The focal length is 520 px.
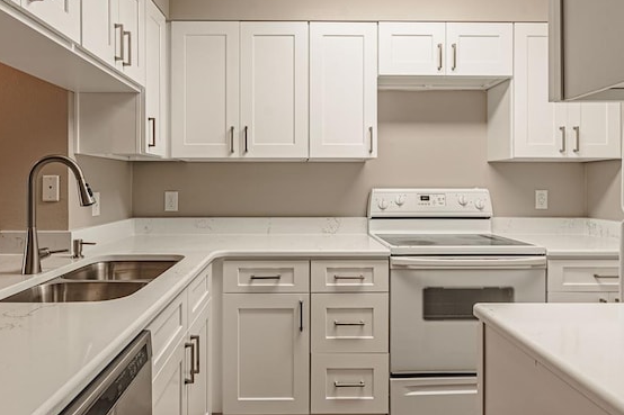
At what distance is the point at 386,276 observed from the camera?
2539 millimetres

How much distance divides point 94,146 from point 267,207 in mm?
1176

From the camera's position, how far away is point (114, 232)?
9.10 ft

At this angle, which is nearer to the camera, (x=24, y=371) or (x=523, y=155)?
(x=24, y=371)

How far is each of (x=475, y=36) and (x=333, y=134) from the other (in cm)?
97

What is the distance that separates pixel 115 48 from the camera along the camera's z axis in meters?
1.90

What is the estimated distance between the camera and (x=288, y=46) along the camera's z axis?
112 inches

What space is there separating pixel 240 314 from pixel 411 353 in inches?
33.5

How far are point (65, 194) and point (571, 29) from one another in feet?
6.60

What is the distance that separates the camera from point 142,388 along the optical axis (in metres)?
1.24

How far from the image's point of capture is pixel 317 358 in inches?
100

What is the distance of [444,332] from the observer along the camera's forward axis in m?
2.54

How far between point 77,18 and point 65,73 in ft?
1.32

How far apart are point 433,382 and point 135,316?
1775 mm

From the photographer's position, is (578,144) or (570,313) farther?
(578,144)

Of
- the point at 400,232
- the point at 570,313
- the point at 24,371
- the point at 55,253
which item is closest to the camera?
the point at 24,371

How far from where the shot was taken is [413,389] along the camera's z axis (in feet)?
8.43

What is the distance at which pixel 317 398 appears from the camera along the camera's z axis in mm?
2570

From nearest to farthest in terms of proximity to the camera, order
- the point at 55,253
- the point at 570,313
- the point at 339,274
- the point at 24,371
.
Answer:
the point at 24,371, the point at 570,313, the point at 55,253, the point at 339,274

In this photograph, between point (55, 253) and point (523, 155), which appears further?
point (523, 155)

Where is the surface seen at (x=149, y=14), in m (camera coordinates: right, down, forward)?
(-0.78, -0.93, 2.45)

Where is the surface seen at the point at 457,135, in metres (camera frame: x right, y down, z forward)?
(0.90, -0.45, 3.23)

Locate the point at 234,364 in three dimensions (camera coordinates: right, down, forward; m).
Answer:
(-0.38, 0.77, 2.54)
